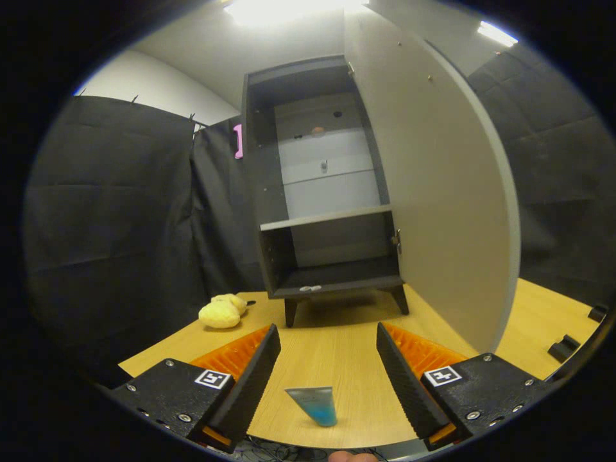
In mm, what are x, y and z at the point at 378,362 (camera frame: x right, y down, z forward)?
(129, 294, 318)

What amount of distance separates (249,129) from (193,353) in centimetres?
73.0

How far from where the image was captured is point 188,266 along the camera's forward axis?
3.311 ft

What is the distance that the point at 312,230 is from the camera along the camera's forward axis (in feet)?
2.40

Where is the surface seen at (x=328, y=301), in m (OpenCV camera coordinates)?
(0.068, 0.282, 0.691)

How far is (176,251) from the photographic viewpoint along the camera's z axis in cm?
97.5

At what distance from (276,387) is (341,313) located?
34.3 cm

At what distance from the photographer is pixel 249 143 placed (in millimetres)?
535

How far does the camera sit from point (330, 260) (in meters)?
0.72

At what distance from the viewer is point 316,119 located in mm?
752

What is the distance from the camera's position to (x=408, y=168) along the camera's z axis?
0.33 meters

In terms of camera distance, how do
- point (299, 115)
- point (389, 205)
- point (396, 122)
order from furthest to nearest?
point (299, 115)
point (389, 205)
point (396, 122)

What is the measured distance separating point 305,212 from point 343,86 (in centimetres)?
62.5

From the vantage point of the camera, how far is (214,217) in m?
1.12

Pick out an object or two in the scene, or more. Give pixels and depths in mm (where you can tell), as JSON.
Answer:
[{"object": "wooden table", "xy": [325, 346], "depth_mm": 413}, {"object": "dark cabinet", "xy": [325, 192], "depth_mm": 757}, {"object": "small blue tube", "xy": [315, 404]}]

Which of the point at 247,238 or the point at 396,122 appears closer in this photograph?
the point at 396,122

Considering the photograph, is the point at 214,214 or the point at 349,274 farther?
the point at 214,214

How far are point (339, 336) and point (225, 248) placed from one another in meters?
0.86
